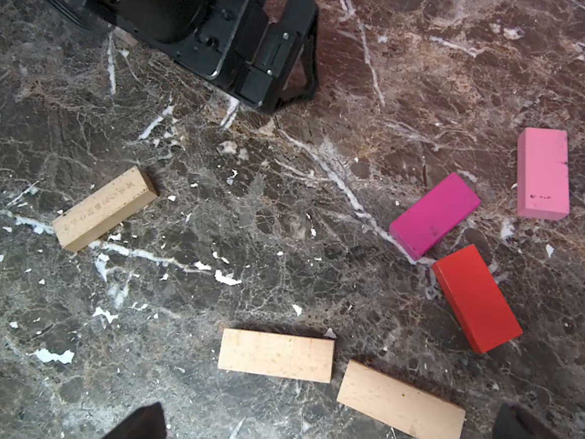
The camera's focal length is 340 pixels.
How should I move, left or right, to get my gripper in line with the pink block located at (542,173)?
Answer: For the pink block located at (542,173), it's right.
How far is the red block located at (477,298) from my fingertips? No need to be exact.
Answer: approx 16 centimetres
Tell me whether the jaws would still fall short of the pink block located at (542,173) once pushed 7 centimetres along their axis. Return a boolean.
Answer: True
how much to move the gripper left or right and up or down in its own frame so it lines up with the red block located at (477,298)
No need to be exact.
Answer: The gripper should go 10 centimetres right and 5 centimetres down.
